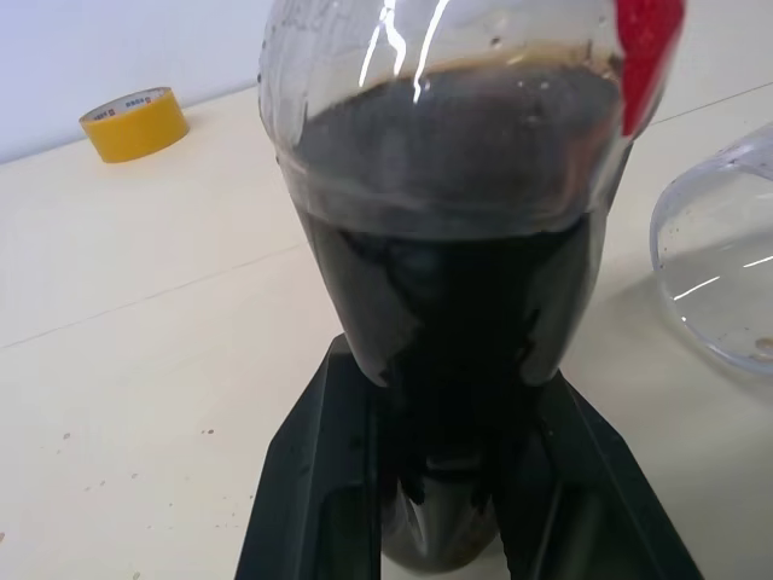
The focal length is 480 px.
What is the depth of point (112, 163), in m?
0.49
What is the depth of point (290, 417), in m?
0.07
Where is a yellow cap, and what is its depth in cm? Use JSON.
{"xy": [138, 123], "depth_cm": 47.4}
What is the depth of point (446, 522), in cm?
7.6
